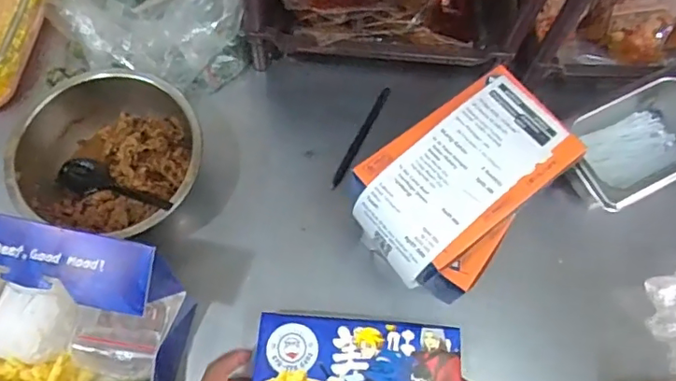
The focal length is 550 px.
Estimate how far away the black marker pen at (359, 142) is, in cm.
59.2
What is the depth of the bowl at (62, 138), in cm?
52.2
